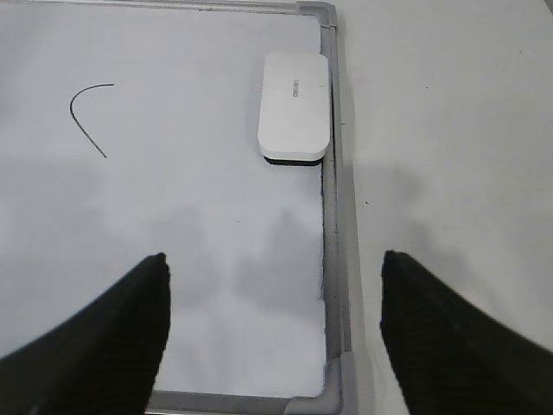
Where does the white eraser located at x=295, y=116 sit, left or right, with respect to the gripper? right
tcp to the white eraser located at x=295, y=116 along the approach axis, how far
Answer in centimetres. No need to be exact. 26
